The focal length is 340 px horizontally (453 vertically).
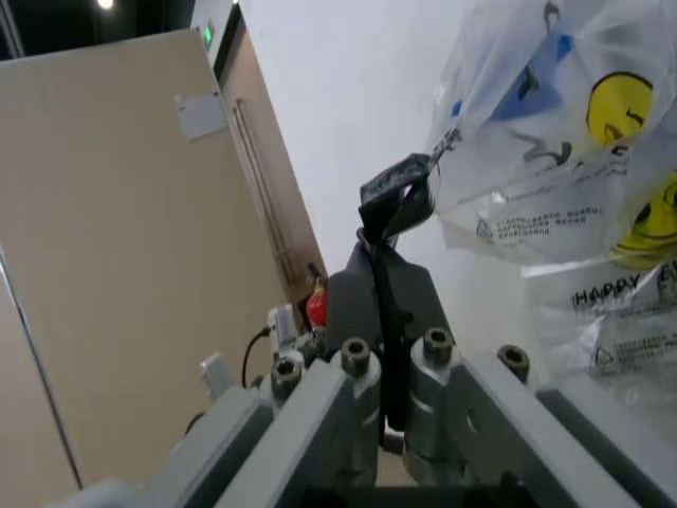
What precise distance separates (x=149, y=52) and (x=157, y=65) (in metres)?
0.065

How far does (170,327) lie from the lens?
190.6 centimetres

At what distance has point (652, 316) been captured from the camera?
41.3 centimetres

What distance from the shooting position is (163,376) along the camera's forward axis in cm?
186.8

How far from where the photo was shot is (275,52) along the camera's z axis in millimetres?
943

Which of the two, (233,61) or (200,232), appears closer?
(200,232)

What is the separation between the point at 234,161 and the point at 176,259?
0.574 meters

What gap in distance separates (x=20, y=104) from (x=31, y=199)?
36.9 cm

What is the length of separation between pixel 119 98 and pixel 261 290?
3.732ft

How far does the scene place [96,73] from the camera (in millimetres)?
1863

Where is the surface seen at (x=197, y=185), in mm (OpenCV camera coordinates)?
(-826, -310, 2040)

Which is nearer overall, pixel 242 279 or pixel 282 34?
pixel 282 34

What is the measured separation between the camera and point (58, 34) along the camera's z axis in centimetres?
353.8

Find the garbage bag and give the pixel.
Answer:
(529, 128)

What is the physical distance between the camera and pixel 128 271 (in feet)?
6.044

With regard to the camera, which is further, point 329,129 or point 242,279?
point 242,279

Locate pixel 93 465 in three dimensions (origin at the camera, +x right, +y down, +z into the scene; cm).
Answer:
(-122.7, 79.8, 171.3)

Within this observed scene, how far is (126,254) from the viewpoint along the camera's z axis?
1844mm
